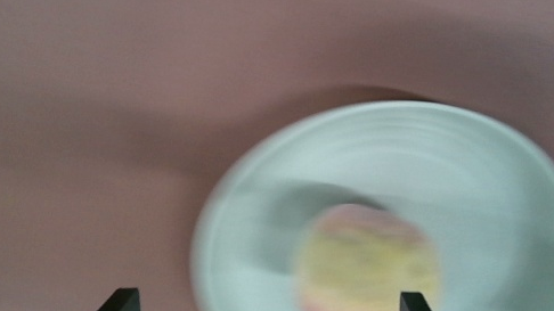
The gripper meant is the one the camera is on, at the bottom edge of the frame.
**Question:** What's the approach distance from the fingertips to the plate at (448, 168)?
A: 0.10 meters B: 0.17 meters
**Answer:** A: 0.10 meters

**Question:** What's the planar correction from the current tool axis to the plate at (448, 168)?
A: left 0.10 meters; down 0.03 meters B: right 0.10 meters; down 0.03 meters C: left 0.10 meters; up 0.03 meters D: right 0.10 meters; up 0.03 meters
**Answer:** D: right 0.10 meters; up 0.03 meters

